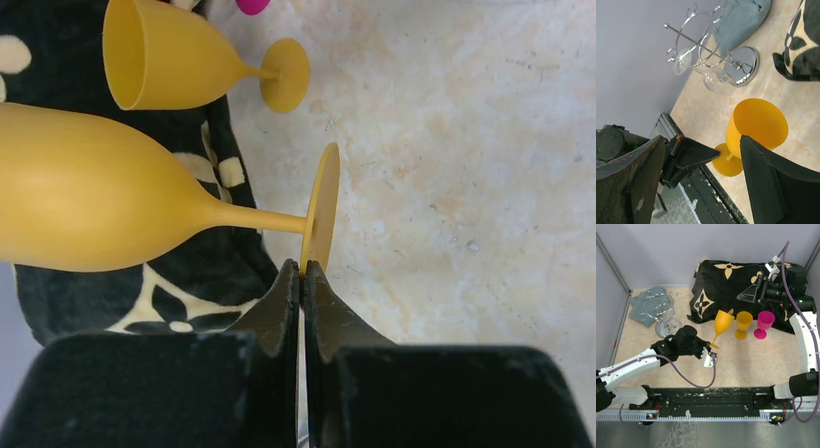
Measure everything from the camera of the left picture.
Tell me the distance from the camera to the spot at pixel (x=571, y=241). Answer in a sentence. Measured from the camera, the spot at pixel (x=571, y=241) is 23.9 centimeters away.
Could you estimate how far the spot at pixel (x=340, y=320) is from the camera? Answer in a sentence. The depth of the spot at pixel (x=340, y=320) is 8.7 centimeters.
Measure the straight-line distance from the spot at pixel (x=571, y=241) to the spot at pixel (x=163, y=15). Answer in a sentence. The Euclidean distance from the spot at pixel (x=571, y=241) to the spot at pixel (x=163, y=15) measures 32.2 centimeters.
Please compare the spot at pixel (x=163, y=15) and the spot at pixel (x=373, y=277) and say which is nearer to the camera. Answer in a sentence. In this photo, of the spot at pixel (x=163, y=15) and the spot at pixel (x=373, y=277), the one closer to the camera is the spot at pixel (x=163, y=15).
Let me check the distance from the spot at pixel (x=557, y=215) to the spot at pixel (x=328, y=99). Answer in a sentence. The real-world distance between the spot at pixel (x=557, y=215) and the spot at pixel (x=328, y=99) is approximately 21.8 centimeters.
Give an estimate of the distance between the spot at pixel (x=373, y=277) and the spot at pixel (x=216, y=314). Answer in a sentence. The direct distance between the spot at pixel (x=373, y=277) and the spot at pixel (x=216, y=314) works out to 17.5 centimeters.
Estimate the distance from the camera to the spot at pixel (x=557, y=215). Answer in a sentence. The distance from the camera to the spot at pixel (x=557, y=215) is 24.3 centimeters.
What's the distance from my viewpoint to the spot at pixel (x=328, y=99)? Answer in a sentence. Measured from the camera, the spot at pixel (x=328, y=99) is 35.4 centimeters away.
